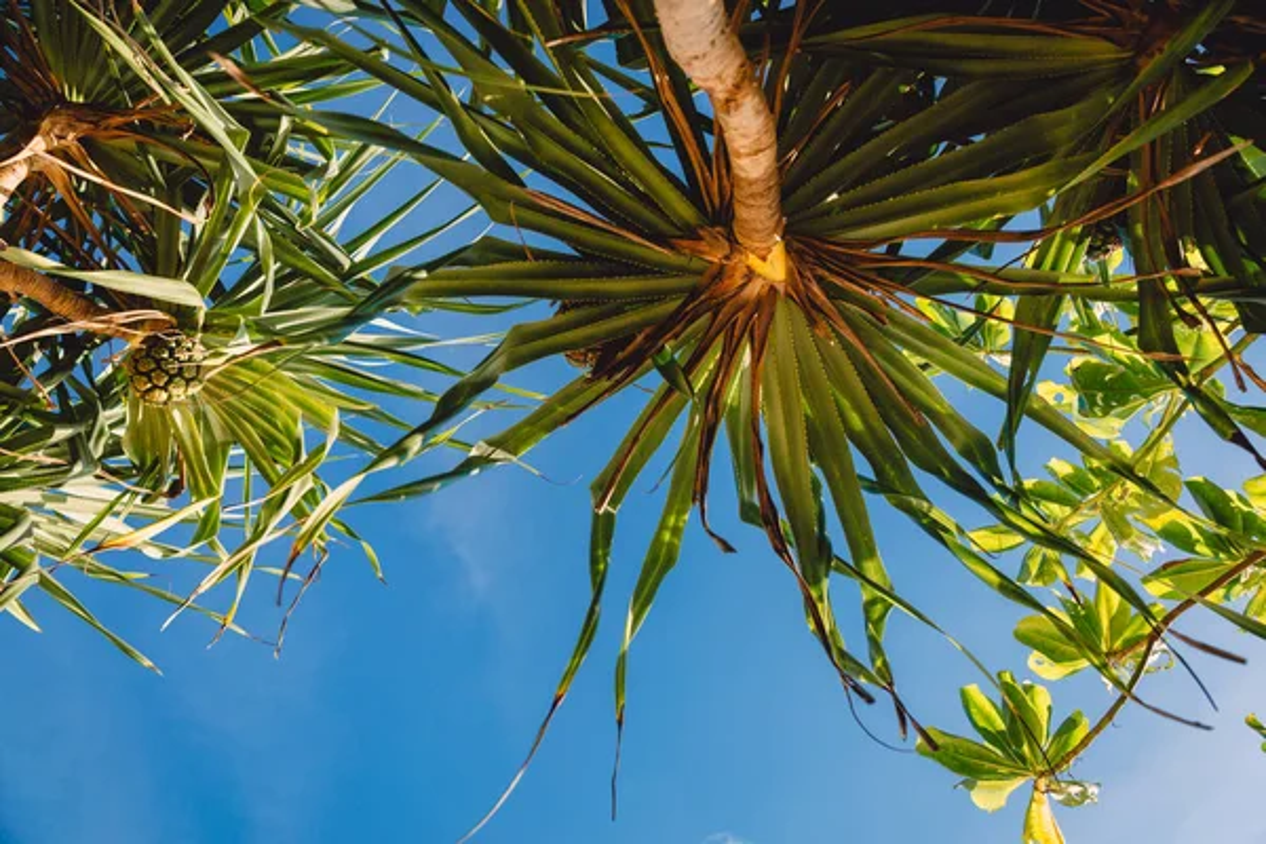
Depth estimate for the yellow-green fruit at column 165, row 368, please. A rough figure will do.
approx. 10 ft

